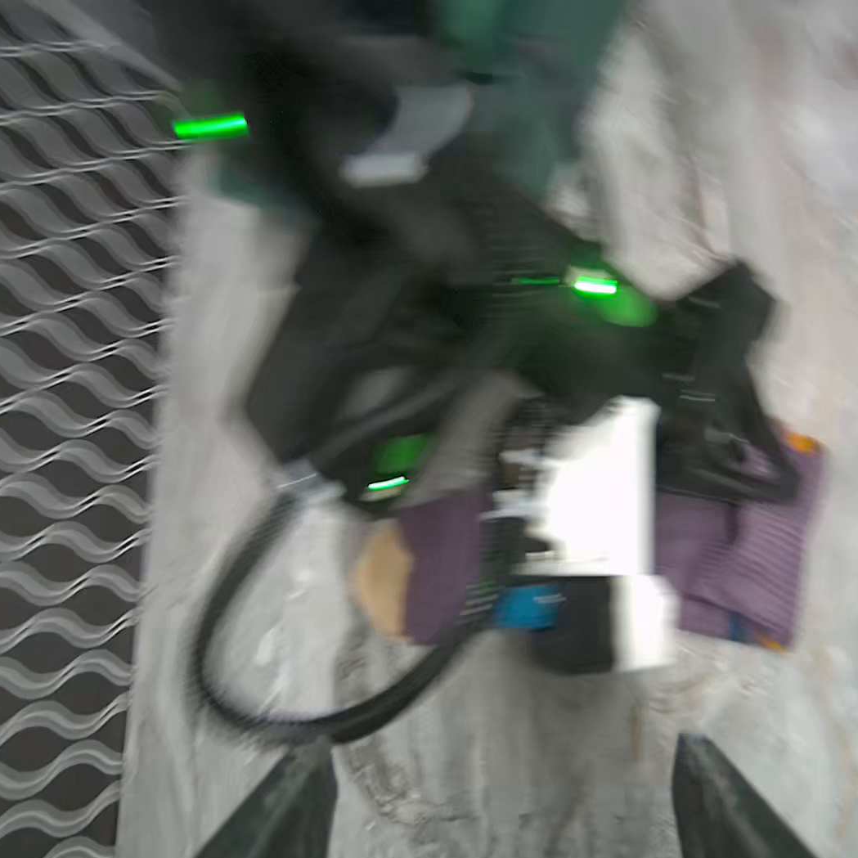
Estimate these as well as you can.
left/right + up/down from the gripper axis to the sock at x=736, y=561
Right: 11.2 cm; down: 6.9 cm.

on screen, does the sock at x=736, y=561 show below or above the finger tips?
Above.

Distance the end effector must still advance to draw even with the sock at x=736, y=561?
About 15.3 cm.

